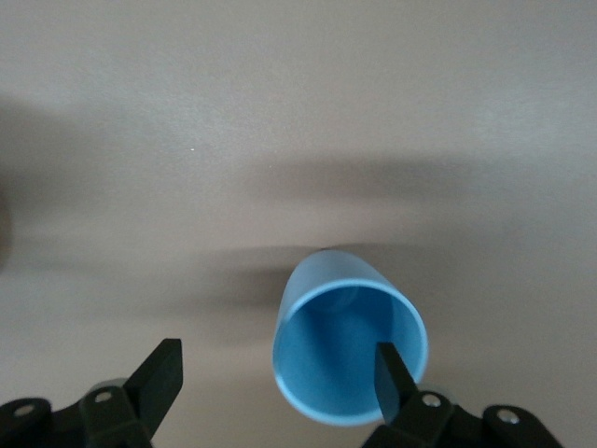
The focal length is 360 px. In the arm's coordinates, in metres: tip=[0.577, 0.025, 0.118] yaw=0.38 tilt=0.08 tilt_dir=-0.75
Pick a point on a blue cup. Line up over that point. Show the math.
Blue cup: at (340, 308)
Where the gripper would land: (279, 354)
Gap right in the picture ≈ 0.045 m
Gap up in the picture ≈ -0.020 m (measured in the arm's xy plane; from this camera angle, the point appears above the landing spot)
Picture right, in the arm's axes = (cos(yaw), sin(yaw)) = (cos(0.38), sin(0.38)) = (0.929, 0.371)
Picture up, in the arm's axes = (-sin(yaw), cos(yaw)) = (-0.371, 0.929)
Move = gap right × picture right + gap up × picture up = 0.045 × (0.929, 0.371) + (-0.020) × (-0.371, 0.929) = (0.049, -0.002) m
New position = tip + move = (0.577, 0.025) + (0.049, -0.002) = (0.626, 0.023) m
Distance to move = √(0.049² + (-0.002)²) = 0.049 m
Already lined up (within 0.02 m)? 0.049 ≥ 0.02, so no
